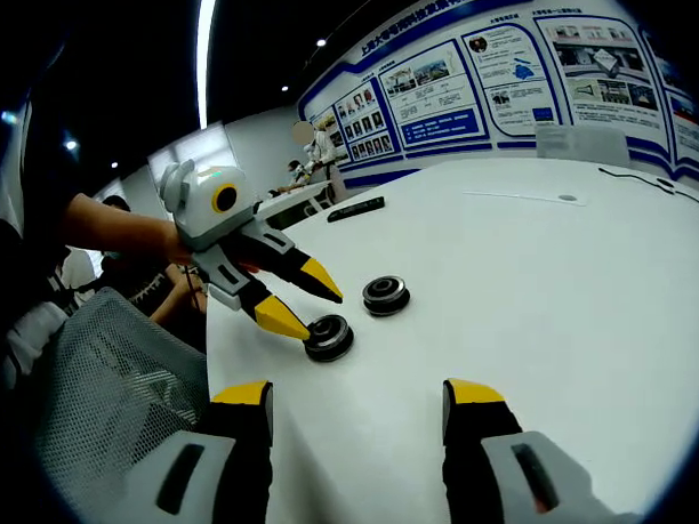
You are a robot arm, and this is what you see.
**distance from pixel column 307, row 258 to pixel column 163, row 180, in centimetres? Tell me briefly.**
Going straight from pixel column 307, row 258 to pixel column 163, row 180 covers 15.9 centimetres.

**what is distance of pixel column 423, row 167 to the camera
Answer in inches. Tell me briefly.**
Along the camera's viewing axis, pixel column 423, row 167 is 103.6 inches out.

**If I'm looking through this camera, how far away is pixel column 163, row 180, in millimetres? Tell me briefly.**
The distance from the camera to pixel column 163, row 180 is 160 millimetres.

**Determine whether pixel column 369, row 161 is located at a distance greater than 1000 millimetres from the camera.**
Yes

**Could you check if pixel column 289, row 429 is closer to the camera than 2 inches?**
No

